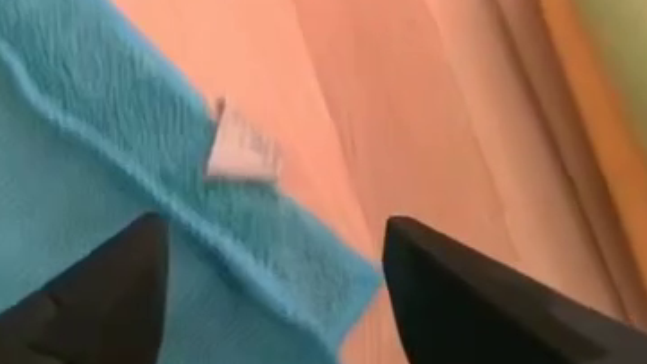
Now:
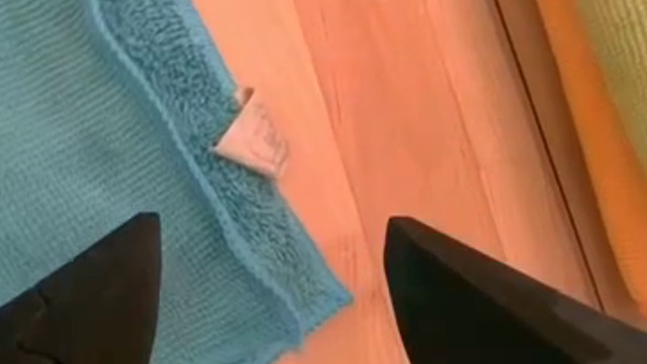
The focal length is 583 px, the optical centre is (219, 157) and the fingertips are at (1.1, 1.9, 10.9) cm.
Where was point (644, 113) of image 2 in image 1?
out of view
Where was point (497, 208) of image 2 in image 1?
[524, 250]
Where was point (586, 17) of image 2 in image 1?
[607, 55]
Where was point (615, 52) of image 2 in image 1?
[640, 90]
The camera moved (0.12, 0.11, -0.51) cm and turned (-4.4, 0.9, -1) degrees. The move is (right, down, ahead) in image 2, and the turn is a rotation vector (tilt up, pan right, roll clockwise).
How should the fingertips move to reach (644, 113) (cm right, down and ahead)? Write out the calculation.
Match in image 1: out of view, so can't triangulate
Depth by eye: about 16.4 cm
Right of the camera = (x - centre x) * depth / focal length = (644 - 219) * 16.4 / 583 = 12.0 cm
Down from the camera = (y - centre y) * depth / focal length = (113 - 157) * 16.4 / 583 = -1.2 cm
From the fingertips = (right, down, depth) - fingertips = (12.0, -1.2, 16.4) - (1.1, 1.9, 10.9) = (10.9, -3.1, 5.5) cm
Between the fingers? no
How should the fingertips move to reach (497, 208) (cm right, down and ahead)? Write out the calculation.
Match in image 1: (524, 250)
Lens distortion: small
Corrected for the turn = (524, 250) rotated by (4.4, -0.9, 1) degrees = (508, 209)
Disparity in x = 508 - 497 = 11 px
Pixels from centre = 508 - 219 = 289 px
Depth = (focal length * move right - pixels from centre * move ahead) / disparity = (583 * 0.12 - 289 * (-0.51)) / 11 = (69.96 - (-147.39)) / 11 = 217.35 / 11 = 19.8 cm
Right of the camera = (x - centre x) * depth / focal length = (497 - 219) * 19.8 / 583 = 9.4 cm
Down from the camera = (y - centre y) * depth / focal length = (208 - 157) * 19.8 / 583 = 1.7 cm
From the fingertips = (right, down, depth) - fingertips = (9.4, 1.7, 19.8) - (1.1, 1.9, 10.9) = (8.3, -0.2, 8.9) cm
Between the fingers? no
